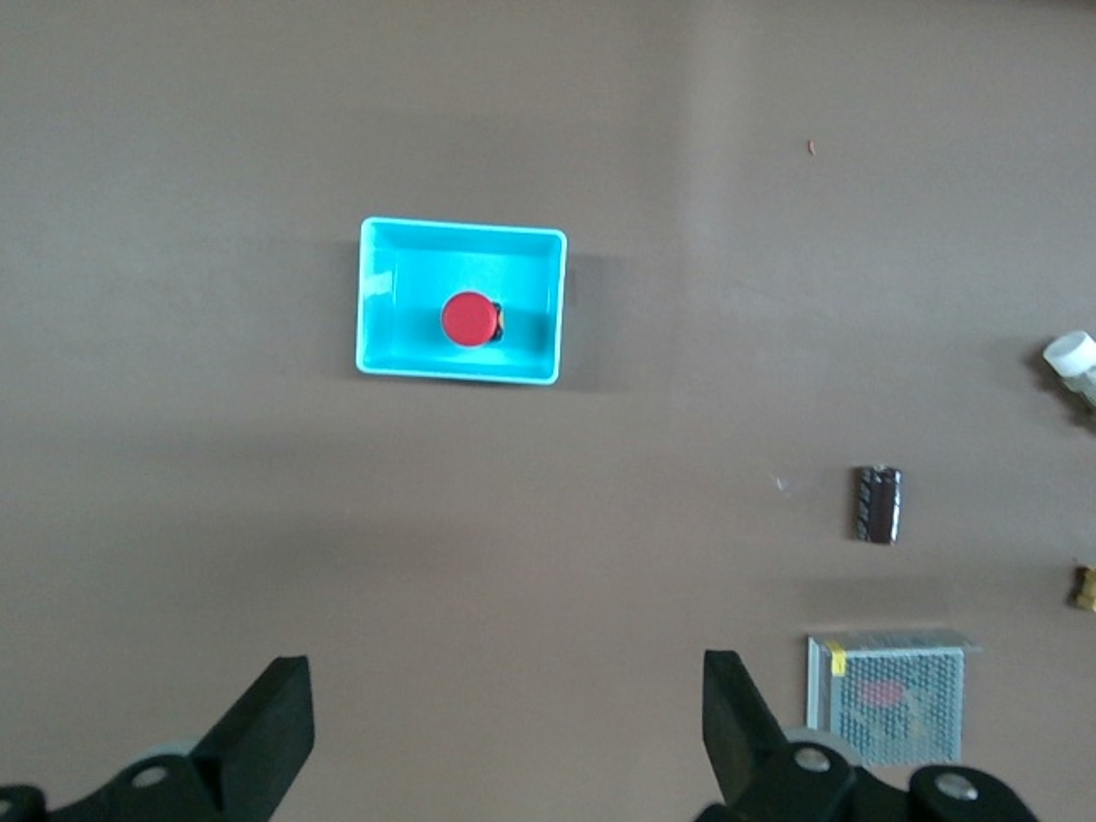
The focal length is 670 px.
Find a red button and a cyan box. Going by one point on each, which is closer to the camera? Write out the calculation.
Red button: at (468, 319), depth ≈ 46.1 cm
Cyan box: at (386, 291), depth ≈ 51.2 cm
Depths: 46.1 < 51.2
Answer: red button
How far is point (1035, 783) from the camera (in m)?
0.589
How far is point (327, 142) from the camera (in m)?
0.520
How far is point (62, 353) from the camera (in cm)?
53.2
